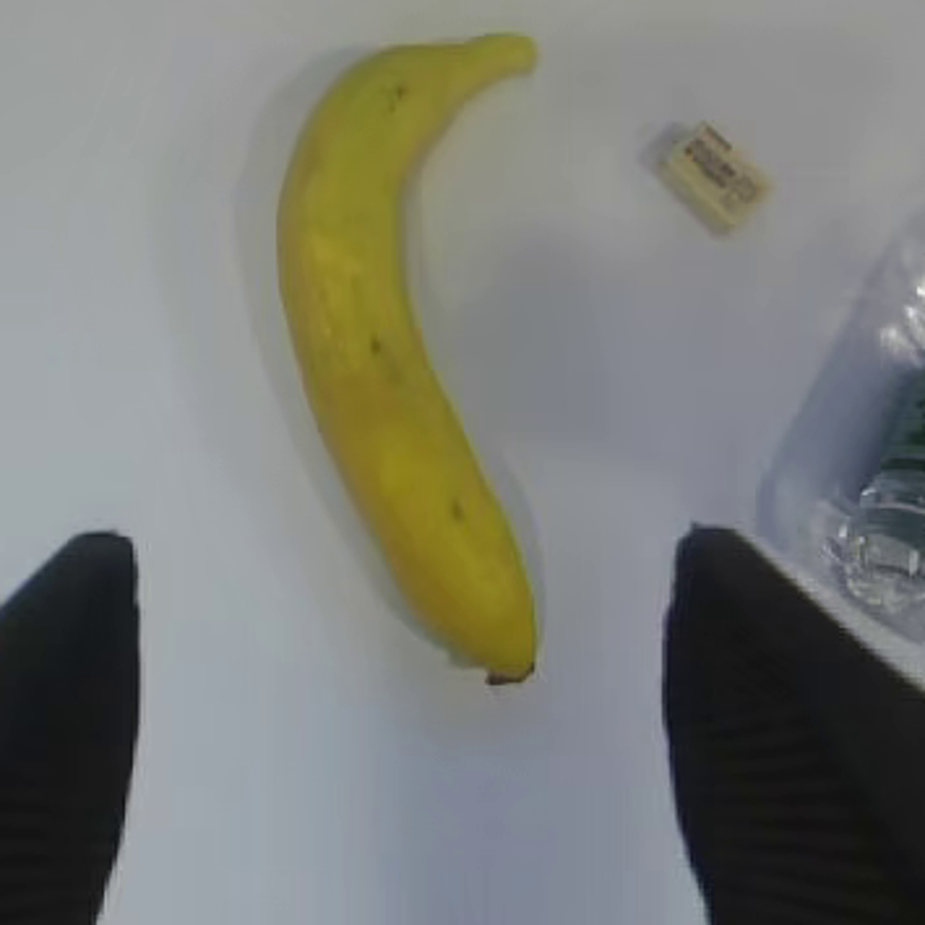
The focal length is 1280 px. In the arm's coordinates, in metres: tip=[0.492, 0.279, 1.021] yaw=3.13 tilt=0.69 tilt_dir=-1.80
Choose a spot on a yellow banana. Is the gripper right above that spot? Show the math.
Yellow banana: pixel (389, 420)
Where the gripper would land: (232, 661)
Error right in the image ~ 0.036 m
Error up in the image ~ 0.061 m
Image right, in the arm's axes = (cos(yaw), sin(yaw)) = (cos(3.13), sin(3.13)) = (-1.000, 0.012)
Image up, in the arm's axes = (-sin(yaw), cos(yaw)) = (-0.012, -1.000)
Move = error right * image right + error up * image up = 0.036 * (-1.000, 0.012) + 0.061 * (-0.012, -1.000) = (-0.037, -0.061) m
New position = tip + move = (0.492, 0.279) + (-0.037, -0.061) = (0.455, 0.218) m
Distance to move = sqrt((-0.037)**2 + (-0.061)**2) = 0.071 m
Lined up (within 0.02 m)? 0.071 >= 0.02, so no
